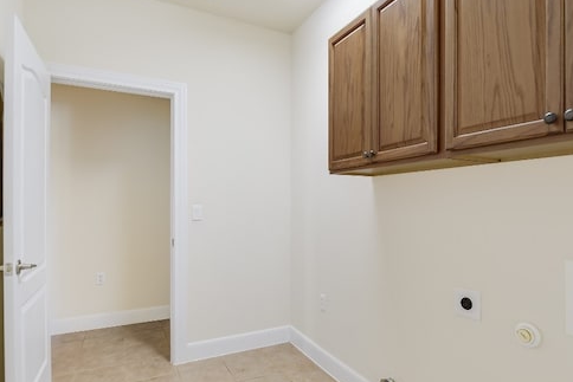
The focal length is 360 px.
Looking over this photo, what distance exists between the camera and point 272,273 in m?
3.09

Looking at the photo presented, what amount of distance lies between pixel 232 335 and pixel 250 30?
253 centimetres

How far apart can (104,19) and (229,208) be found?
1596 mm

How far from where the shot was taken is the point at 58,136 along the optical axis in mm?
3505

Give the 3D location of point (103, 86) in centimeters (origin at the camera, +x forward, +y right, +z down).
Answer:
(263, -128, -73)

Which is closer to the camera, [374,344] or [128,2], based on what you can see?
[374,344]

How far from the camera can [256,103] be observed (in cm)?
307

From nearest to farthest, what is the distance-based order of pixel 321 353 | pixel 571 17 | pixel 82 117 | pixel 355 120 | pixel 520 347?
pixel 571 17, pixel 520 347, pixel 355 120, pixel 321 353, pixel 82 117

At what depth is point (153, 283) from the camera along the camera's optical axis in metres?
3.79

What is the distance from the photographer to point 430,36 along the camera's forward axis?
53.1 inches

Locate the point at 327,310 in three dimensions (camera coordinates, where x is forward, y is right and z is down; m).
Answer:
(2.59, 0.30, 0.87)

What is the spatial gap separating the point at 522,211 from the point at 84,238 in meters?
3.63

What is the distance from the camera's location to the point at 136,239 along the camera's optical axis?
12.3 feet

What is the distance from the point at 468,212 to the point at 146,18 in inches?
101

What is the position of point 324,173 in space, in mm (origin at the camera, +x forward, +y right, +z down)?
(2650, 287, -129)

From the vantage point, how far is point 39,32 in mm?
2458

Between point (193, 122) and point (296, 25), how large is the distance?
1.19 meters

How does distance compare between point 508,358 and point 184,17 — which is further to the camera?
point 184,17

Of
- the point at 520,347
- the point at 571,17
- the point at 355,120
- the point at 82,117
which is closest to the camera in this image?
the point at 571,17

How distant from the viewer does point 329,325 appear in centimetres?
255

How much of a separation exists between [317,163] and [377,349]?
1357 mm

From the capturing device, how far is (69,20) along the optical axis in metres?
2.52

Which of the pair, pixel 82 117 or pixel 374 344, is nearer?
pixel 374 344
